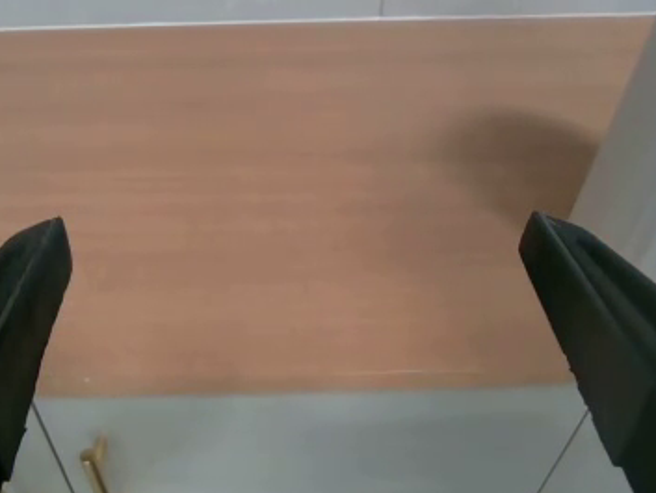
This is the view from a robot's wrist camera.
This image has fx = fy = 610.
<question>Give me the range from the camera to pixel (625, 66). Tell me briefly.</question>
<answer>Approximately 764mm.</answer>
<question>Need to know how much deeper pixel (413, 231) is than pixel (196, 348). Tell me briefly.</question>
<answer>Around 113mm deeper.</answer>
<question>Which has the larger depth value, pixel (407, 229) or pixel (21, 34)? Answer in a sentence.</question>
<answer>The farther one is pixel (21, 34).</answer>
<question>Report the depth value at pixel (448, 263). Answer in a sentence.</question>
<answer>I'd estimate 457mm.</answer>
